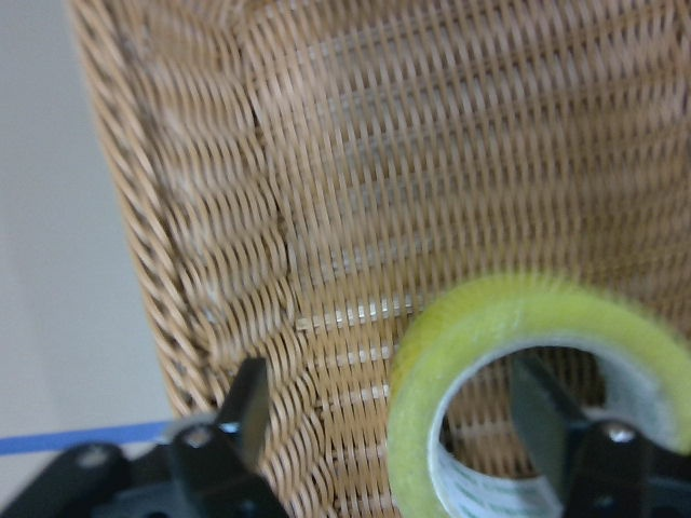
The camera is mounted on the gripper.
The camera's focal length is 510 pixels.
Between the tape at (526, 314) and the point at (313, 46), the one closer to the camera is the tape at (526, 314).
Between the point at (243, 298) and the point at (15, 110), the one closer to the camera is the point at (243, 298).
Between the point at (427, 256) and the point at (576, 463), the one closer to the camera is the point at (576, 463).
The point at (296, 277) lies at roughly 0.239 metres from the camera.
